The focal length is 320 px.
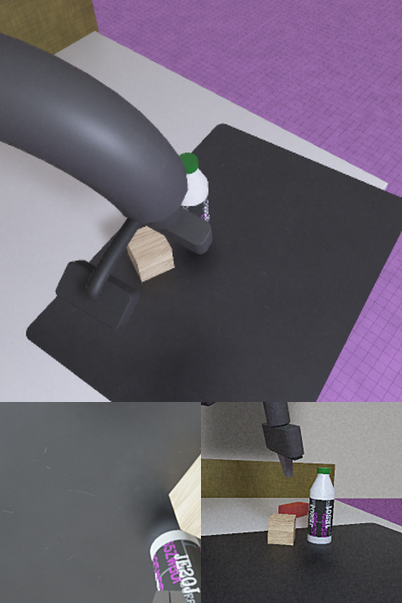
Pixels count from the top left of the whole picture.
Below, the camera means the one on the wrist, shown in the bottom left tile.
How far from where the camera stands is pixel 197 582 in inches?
11.13

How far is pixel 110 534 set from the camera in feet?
1.135

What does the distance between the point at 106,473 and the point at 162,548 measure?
0.329 ft

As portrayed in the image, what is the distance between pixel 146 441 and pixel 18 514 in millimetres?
142

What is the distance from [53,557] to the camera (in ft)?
1.189

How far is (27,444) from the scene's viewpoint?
0.945 feet

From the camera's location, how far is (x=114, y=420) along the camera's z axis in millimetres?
275

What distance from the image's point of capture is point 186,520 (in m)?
0.270

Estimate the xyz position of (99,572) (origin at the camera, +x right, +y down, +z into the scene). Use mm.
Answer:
(-1, 82, 378)

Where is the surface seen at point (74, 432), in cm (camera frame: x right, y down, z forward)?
(-2.1, -5.9, 28.2)

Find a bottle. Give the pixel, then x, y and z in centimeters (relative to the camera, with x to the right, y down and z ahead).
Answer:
(191, 578), at (8.4, 7.0, 28.7)

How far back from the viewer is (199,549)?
330 mm

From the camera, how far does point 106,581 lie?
0.387 metres
